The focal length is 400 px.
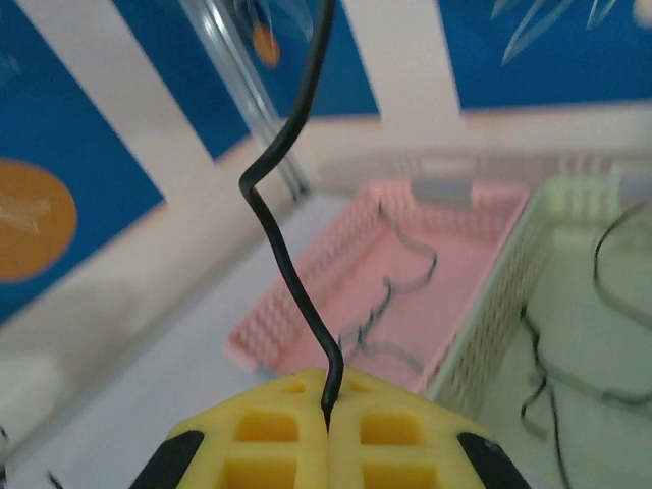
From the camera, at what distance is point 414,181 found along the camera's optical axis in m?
0.497

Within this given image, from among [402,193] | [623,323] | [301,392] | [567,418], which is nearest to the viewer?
[301,392]

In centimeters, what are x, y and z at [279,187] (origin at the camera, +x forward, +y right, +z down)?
(82.0, -9.1, -11.6)

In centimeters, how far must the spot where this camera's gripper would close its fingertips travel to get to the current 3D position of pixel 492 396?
29.9

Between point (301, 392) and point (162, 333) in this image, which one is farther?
point (162, 333)

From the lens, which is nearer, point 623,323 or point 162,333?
point 623,323

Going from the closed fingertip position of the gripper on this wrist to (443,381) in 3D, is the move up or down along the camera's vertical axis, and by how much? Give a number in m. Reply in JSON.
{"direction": "down", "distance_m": 0.063}

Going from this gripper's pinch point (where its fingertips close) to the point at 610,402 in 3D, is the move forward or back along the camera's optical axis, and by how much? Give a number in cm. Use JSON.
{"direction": "forward", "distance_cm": 20.6}

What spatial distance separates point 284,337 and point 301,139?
1.347 ft

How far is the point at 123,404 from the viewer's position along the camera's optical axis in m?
0.521

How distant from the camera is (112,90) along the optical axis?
0.588 metres

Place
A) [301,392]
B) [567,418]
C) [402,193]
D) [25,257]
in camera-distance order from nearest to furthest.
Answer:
[301,392] → [567,418] → [402,193] → [25,257]

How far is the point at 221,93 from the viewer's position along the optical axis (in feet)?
2.301

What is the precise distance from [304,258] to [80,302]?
15.17 inches

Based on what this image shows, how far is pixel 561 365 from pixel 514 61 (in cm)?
29.6

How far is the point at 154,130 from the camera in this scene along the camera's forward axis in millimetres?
638

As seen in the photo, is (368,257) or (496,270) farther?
(368,257)

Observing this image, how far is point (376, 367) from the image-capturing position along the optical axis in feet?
1.334

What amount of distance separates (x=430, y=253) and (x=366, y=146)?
0.224 metres

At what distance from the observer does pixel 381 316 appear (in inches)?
18.00

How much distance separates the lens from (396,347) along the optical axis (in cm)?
41.5

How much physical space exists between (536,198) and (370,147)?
0.978 feet

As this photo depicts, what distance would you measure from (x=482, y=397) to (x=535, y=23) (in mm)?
343

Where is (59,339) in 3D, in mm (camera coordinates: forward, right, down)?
(600, -400, 144)

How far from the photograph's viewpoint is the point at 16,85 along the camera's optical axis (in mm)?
514

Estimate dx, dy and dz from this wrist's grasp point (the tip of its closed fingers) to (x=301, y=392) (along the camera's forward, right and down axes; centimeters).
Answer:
(-1.4, -0.6, -0.4)

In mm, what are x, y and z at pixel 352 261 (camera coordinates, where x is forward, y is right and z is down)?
(524, 38, 22)
